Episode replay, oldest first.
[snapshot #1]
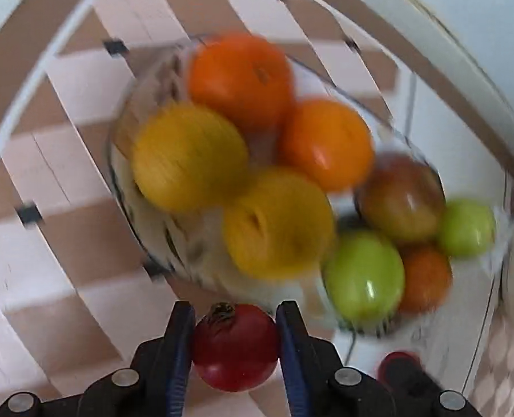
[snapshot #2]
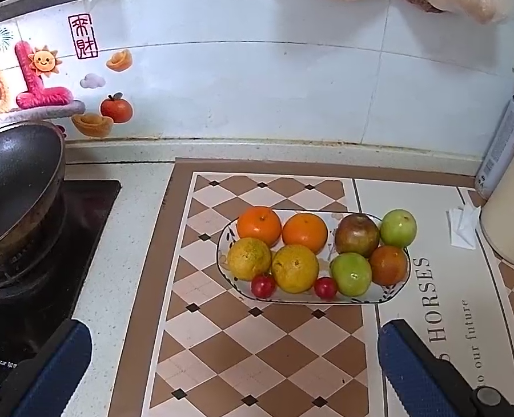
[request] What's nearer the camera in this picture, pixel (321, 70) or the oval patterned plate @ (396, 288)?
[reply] oval patterned plate @ (396, 288)
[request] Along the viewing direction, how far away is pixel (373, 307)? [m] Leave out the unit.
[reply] 0.450
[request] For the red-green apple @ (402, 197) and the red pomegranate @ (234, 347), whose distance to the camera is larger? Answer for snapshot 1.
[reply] red-green apple
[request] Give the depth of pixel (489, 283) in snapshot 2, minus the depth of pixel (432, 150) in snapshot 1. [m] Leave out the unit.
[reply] 0.150
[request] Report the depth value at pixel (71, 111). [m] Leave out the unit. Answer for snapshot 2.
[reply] 0.572
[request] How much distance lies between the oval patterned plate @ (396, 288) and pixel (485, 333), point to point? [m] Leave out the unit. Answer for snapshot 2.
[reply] 0.168
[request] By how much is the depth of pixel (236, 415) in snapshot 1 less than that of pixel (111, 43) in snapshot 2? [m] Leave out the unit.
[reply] 0.267
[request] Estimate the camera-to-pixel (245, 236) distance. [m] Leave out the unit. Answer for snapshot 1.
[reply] 0.177
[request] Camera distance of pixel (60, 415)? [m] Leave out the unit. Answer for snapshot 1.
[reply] 0.061
